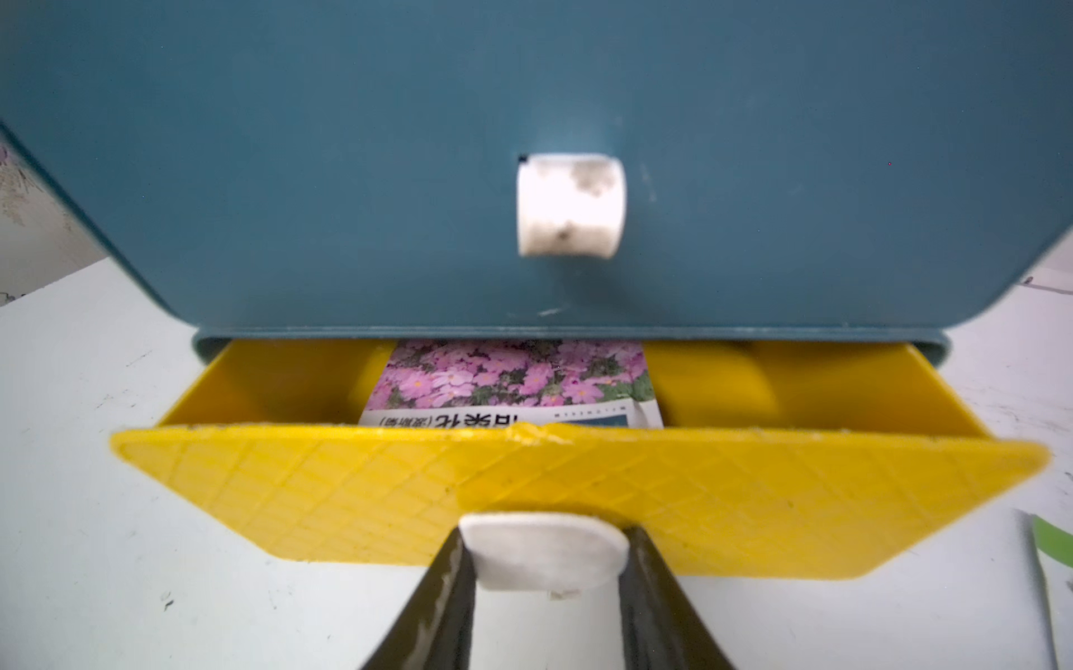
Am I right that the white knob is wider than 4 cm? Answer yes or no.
no

